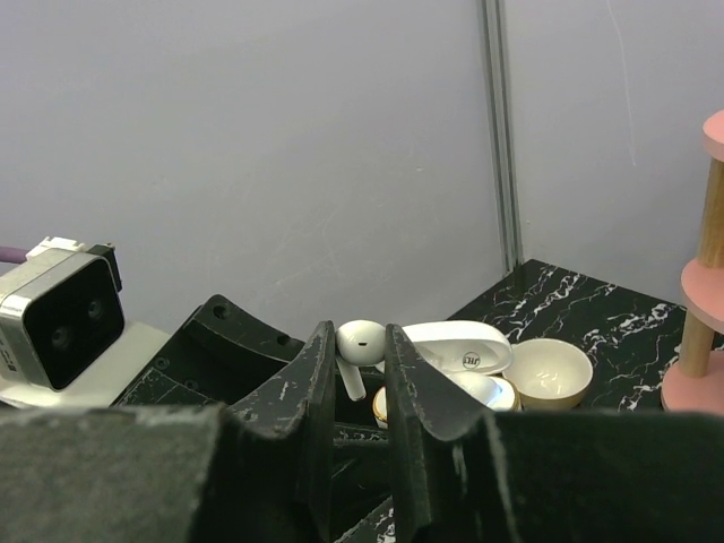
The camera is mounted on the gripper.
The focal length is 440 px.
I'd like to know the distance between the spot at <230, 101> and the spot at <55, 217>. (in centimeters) 23.7 cm
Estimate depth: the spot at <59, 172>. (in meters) 0.466 m
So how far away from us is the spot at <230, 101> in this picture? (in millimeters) 543 mm
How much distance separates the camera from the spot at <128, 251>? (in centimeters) 52.8 cm
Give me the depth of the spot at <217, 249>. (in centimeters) 59.1 cm
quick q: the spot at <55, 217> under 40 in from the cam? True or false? true
